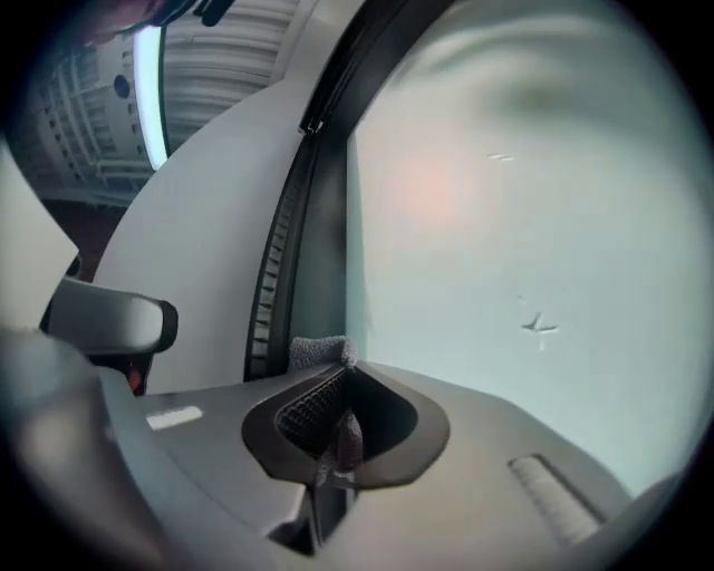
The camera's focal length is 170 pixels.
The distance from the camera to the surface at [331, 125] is 274 mm.
